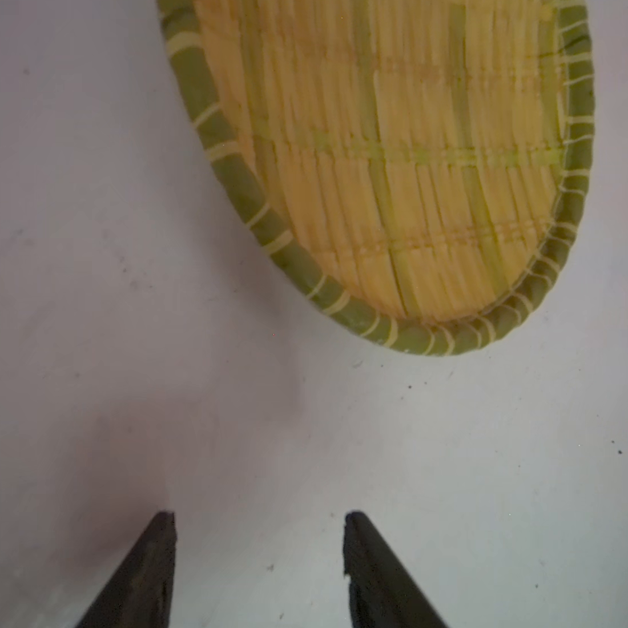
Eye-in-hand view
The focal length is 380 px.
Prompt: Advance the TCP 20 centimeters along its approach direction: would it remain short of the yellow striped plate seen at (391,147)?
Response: no

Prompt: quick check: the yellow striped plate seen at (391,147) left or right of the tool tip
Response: right

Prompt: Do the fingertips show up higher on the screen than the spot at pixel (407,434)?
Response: no

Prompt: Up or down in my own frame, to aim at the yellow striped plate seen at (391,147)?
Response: up

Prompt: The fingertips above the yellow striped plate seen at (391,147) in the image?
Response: no

